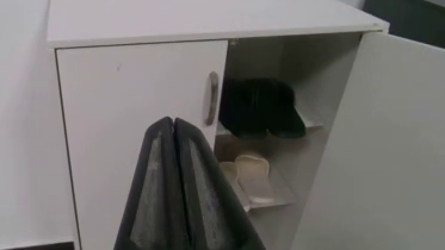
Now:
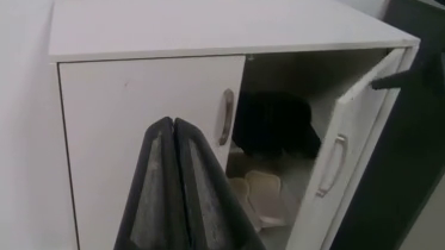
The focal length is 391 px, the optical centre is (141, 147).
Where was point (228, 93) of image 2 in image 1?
[213, 76]
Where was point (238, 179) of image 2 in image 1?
[228, 163]
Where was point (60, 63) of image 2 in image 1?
[57, 49]
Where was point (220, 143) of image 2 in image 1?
[207, 123]
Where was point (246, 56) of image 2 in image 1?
[228, 41]
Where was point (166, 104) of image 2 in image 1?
[156, 88]
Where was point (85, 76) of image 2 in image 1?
[81, 61]
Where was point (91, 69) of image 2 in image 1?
[86, 54]
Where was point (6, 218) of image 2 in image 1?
[8, 206]
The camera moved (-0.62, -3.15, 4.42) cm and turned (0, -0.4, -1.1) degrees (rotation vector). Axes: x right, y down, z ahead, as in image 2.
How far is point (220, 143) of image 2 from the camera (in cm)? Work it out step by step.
Match in image 1: (207, 123)
Lens distortion: small
Without the rotation = (207, 123) rotated by (0, 0.4, 1.1) degrees = (210, 124)
Disparity in y = 124 - 143 = -19 px
Pixels from centre = 124 - 147 = -23 px
Depth = (focal length × move down - pixels from centre × move ahead) / disparity = (391 × (-3.15) - (-23) × 4.42) / (-19) = (-1231.65 - (-101.66)) / (-19) = -1129.99 / (-19) = 59.5 cm
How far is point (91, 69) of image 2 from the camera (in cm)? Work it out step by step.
Match in image 1: (86, 54)
Lens distortion: small
Without the rotation = (86, 54) rotated by (0, 0.4, 1.1) degrees = (91, 53)
Disparity in y = 53 - 69 = -16 px
Pixels from centre = 53 - 147 = -94 px
Depth = (focal length × move down - pixels from centre × move ahead) / disparity = (391 × (-3.15) - (-94) × 4.42) / (-16) = (-1231.65 - (-415.48)) / (-16) = -816.17 / (-16) = 51.0 cm
